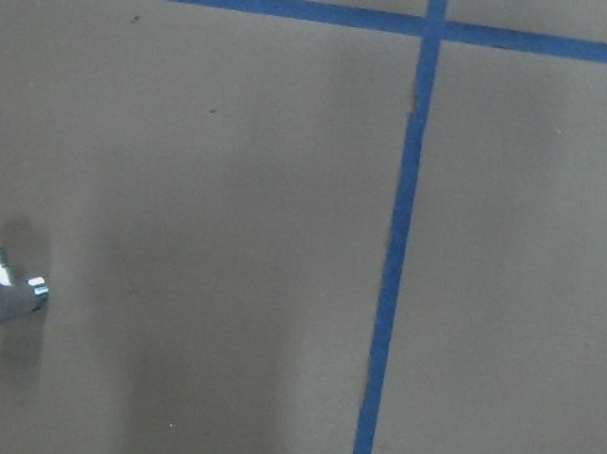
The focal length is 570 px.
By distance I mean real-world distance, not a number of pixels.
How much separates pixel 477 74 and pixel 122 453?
283 millimetres

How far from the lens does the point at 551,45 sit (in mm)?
296

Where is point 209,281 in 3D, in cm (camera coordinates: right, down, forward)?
(-5.1, 3.0, 31.3)

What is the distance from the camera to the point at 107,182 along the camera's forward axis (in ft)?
1.035

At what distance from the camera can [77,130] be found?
315 millimetres

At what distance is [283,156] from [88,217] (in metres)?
0.112

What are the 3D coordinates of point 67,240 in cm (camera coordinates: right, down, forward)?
(-13.0, 0.8, 31.8)

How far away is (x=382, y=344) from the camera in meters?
0.308

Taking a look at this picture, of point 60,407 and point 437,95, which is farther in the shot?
point 60,407

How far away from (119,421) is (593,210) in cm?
28.0

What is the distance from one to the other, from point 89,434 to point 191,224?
0.431 feet

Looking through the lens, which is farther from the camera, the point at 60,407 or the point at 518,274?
the point at 60,407

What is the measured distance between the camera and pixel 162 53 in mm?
311

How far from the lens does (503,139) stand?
29.9cm

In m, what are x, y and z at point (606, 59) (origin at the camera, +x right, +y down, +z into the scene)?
(0.157, -0.087, 0.294)

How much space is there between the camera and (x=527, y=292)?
0.301m

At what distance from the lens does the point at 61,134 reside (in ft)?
1.037

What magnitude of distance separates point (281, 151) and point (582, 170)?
158mm

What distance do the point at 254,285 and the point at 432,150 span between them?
0.393 feet

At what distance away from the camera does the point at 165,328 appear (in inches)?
12.44
